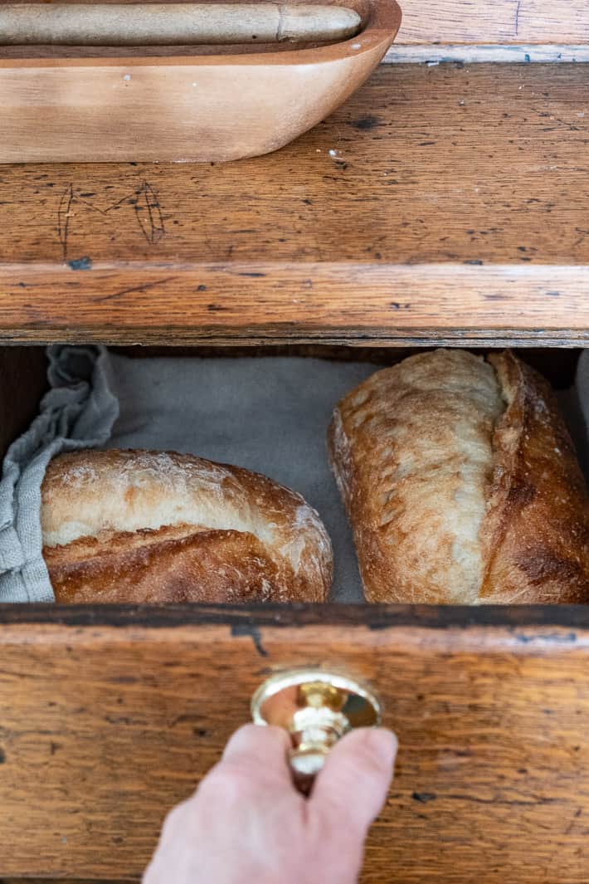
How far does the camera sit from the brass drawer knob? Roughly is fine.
roughly 57 centimetres

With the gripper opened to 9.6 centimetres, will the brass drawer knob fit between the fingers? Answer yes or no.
yes

